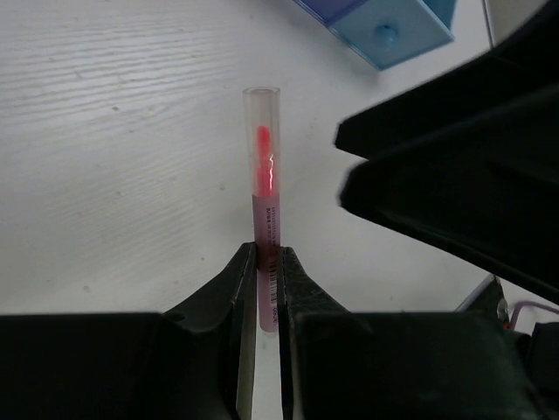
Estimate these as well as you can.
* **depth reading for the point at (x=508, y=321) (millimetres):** 473
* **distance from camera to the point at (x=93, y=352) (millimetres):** 31
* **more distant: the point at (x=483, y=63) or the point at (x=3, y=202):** point at (x=3, y=202)
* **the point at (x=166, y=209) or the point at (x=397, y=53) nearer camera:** point at (x=166, y=209)
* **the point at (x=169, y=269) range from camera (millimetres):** 220
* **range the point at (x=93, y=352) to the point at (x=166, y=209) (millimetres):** 197
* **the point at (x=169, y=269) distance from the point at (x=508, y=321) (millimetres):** 478
